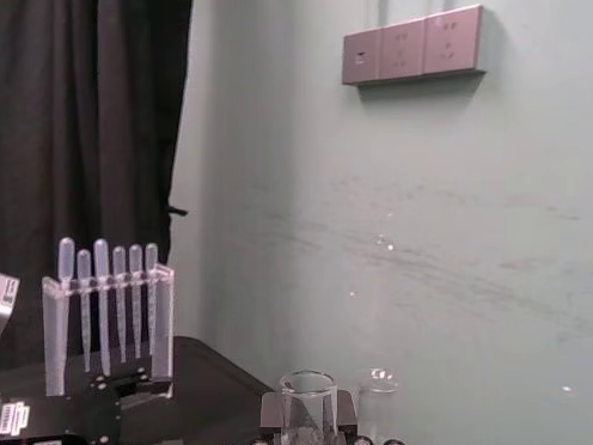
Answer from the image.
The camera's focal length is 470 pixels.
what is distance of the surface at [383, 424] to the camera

44.7 cm

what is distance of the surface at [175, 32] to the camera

121.6 cm

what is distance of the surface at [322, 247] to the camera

102.3 cm

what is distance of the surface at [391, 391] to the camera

44.1 cm

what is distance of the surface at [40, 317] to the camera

114.0 cm

